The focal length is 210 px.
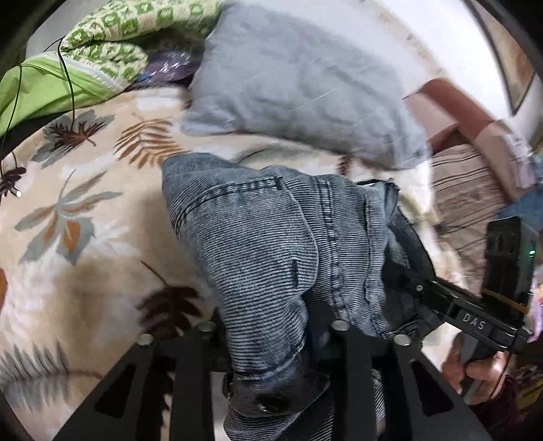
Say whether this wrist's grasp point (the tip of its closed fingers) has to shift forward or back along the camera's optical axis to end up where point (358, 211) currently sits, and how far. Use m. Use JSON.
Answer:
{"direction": "forward", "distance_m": 0.031}

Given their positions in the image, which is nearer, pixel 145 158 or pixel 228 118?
pixel 145 158

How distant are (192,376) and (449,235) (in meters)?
0.77

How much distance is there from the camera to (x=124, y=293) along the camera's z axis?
0.496ft

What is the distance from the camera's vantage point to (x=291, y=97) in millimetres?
323

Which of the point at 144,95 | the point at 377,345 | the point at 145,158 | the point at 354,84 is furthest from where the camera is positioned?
the point at 354,84

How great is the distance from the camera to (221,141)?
0.33 meters

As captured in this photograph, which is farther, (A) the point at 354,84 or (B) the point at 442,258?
(B) the point at 442,258

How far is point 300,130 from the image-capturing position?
0.38 metres

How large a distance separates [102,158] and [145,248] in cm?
17.3

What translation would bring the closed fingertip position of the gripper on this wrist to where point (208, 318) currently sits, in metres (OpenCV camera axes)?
(-0.056, 0.043, 0.043)

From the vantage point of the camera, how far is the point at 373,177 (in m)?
0.49

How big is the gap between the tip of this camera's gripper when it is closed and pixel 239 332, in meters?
0.05

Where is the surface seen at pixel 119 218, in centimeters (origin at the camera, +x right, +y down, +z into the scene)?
(-16.7, -1.7, 18.7)

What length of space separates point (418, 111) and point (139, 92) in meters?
1.08

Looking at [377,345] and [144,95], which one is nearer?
[377,345]

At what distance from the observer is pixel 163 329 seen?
0.496 feet

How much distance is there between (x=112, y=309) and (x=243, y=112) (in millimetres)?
352

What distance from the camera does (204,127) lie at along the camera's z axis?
32.7cm

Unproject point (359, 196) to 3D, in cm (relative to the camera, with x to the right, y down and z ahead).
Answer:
(7.5, -3.1, 16.4)

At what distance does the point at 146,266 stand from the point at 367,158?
0.53 meters

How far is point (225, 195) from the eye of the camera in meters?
0.11

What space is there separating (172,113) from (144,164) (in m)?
0.16

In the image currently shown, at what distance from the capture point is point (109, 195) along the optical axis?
19.4 cm

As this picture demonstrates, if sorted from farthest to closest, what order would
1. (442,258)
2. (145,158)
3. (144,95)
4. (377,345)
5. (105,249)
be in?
1. (442,258)
2. (144,95)
3. (145,158)
4. (105,249)
5. (377,345)

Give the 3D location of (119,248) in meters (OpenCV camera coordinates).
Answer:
(-0.153, 0.015, 0.170)

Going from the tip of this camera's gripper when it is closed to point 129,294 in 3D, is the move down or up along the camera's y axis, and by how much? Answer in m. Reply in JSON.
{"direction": "down", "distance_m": 0.021}
